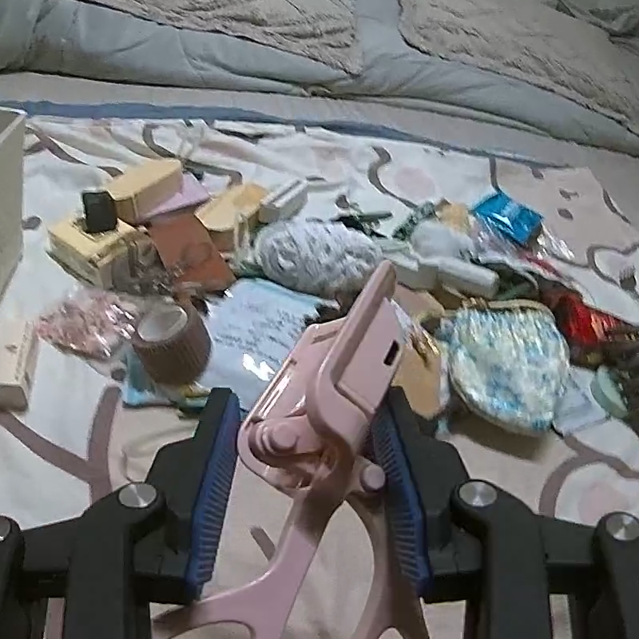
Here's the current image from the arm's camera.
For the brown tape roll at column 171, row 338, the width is 0.04 m.
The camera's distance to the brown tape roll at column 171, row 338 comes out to 0.25 m.
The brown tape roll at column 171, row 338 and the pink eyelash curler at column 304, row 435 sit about 0.17 m from each other.
